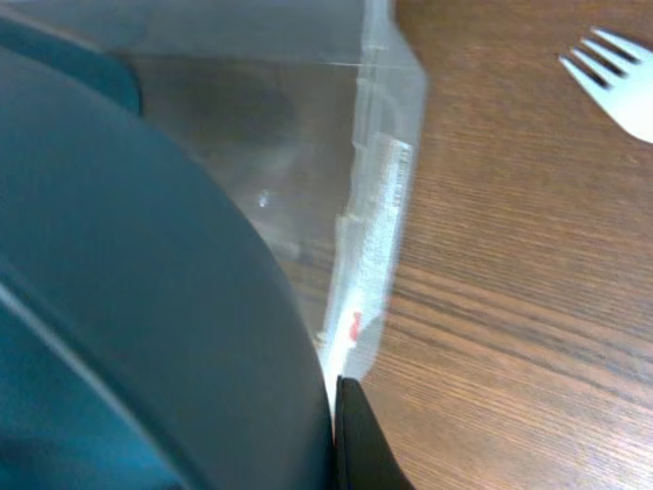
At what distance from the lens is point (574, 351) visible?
205 mm

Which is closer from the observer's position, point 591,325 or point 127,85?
point 591,325

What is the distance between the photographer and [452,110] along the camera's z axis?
21.7cm

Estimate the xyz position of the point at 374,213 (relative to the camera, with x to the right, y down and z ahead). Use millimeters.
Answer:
(25, -17, 236)

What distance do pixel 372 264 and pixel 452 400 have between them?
8.2 centimetres

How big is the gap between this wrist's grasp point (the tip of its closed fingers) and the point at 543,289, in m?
0.155

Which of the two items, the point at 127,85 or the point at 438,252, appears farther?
the point at 127,85

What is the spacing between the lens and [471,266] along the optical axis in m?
0.222

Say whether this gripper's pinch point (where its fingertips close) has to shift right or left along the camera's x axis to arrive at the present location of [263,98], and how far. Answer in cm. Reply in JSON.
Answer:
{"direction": "left", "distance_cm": 3.4}

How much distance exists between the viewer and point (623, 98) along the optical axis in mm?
184

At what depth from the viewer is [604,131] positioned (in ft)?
0.627

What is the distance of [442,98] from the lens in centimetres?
21.8

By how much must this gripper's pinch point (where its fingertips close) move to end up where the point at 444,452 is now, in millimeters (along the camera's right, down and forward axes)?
(67, 76, 143)

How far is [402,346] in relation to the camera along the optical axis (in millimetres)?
241

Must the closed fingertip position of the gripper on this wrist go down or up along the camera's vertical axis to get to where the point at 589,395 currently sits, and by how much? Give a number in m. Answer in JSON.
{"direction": "down", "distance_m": 0.034}

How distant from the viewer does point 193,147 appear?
0.291 meters

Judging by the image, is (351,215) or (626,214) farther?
(351,215)

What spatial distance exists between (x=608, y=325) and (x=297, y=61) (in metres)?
0.205

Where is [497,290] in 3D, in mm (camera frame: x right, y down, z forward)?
(83, 22, 217)

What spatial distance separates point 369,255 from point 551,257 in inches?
3.40

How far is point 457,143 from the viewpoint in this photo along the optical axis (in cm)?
21.8

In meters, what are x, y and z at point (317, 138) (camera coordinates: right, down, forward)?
(-0.005, -0.060, 0.250)

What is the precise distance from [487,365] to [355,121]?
0.143 metres

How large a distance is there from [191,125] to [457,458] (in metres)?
0.255

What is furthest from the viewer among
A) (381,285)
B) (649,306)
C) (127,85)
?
(127,85)

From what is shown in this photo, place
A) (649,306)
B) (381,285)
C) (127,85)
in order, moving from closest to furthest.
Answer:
(649,306) → (381,285) → (127,85)
